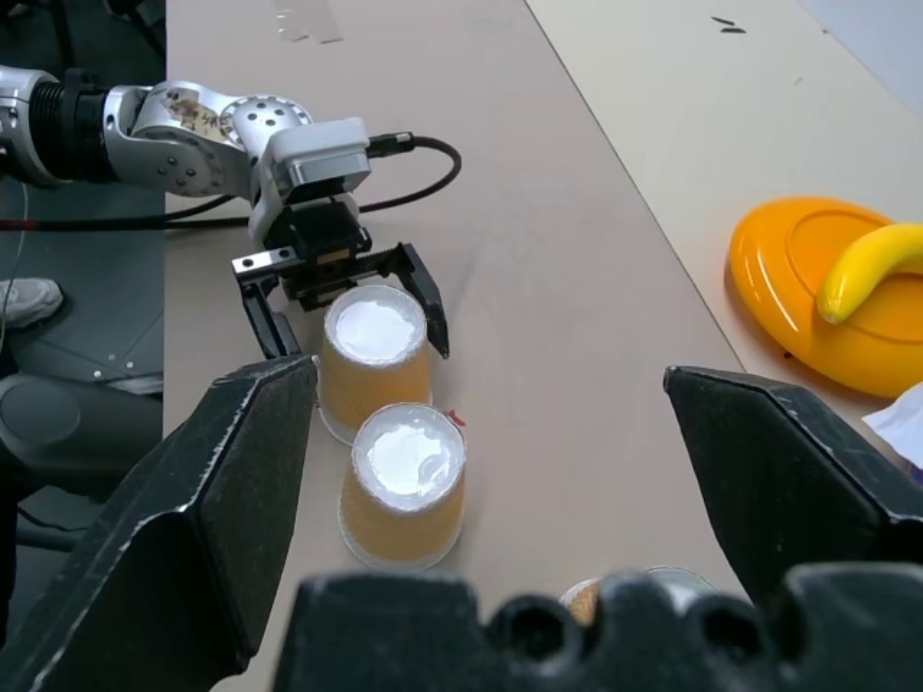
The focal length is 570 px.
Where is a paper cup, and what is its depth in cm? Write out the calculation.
Pixel: (401, 498)
Endpoints: (344, 485), (464, 489)
Size in pixels = sqrt((464 - 344)^2 + (489 - 485)^2) = 120 px
Real size: about 5.6 cm
Distance = focal length * real size / size in pixels = 570 * 5.6 / 120 = 26.6 cm
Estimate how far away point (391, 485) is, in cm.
25.1
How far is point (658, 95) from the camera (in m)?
0.60
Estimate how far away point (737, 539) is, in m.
0.08
